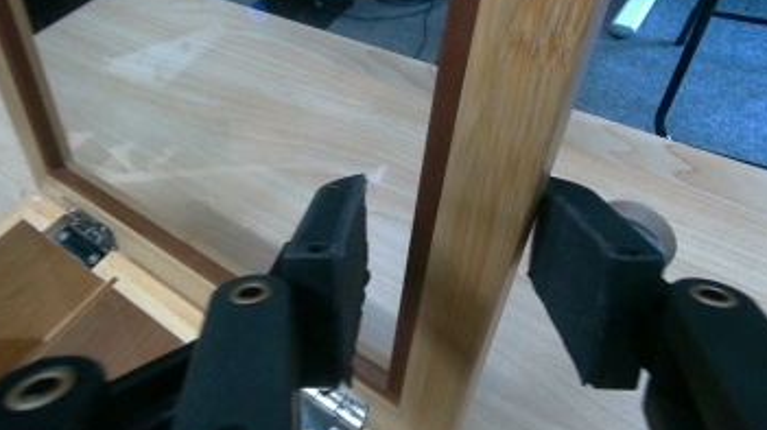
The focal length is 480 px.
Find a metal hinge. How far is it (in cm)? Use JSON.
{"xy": [81, 234], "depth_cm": 21.3}
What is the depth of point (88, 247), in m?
0.21
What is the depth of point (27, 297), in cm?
23.7
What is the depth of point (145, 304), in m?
0.19
